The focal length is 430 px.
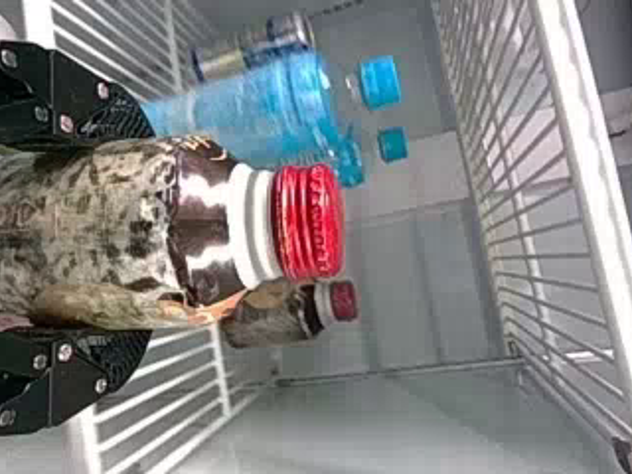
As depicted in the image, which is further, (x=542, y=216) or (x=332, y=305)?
(x=542, y=216)

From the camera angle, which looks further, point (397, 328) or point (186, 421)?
point (397, 328)

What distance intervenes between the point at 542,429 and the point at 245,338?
24.5 centimetres

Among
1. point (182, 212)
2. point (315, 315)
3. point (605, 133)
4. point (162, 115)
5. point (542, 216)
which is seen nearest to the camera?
point (182, 212)

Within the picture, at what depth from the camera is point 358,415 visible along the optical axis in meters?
0.381

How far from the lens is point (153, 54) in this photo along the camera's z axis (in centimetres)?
39.7

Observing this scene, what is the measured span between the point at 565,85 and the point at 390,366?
42.1 centimetres

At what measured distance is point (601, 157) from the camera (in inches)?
7.30

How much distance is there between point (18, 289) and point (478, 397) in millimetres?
362

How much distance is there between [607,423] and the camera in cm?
26.0

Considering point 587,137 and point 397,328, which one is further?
point 397,328

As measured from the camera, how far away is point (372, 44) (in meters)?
0.560

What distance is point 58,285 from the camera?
0.134 m

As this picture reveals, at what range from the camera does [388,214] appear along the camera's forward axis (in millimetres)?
543

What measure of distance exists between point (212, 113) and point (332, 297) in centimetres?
19.5

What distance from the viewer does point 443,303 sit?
53.3 cm

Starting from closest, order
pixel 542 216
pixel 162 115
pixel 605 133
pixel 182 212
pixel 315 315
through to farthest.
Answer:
1. pixel 182 212
2. pixel 605 133
3. pixel 162 115
4. pixel 315 315
5. pixel 542 216

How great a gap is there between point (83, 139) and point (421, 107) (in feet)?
1.566

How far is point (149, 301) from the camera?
0.429 ft

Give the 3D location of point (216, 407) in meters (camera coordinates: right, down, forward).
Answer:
(-0.096, 0.164, 0.408)

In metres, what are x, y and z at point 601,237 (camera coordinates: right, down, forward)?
(0.119, 0.000, 0.184)

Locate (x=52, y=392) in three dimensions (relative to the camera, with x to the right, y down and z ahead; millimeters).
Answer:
(-76, 45, 120)

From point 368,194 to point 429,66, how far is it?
0.588ft
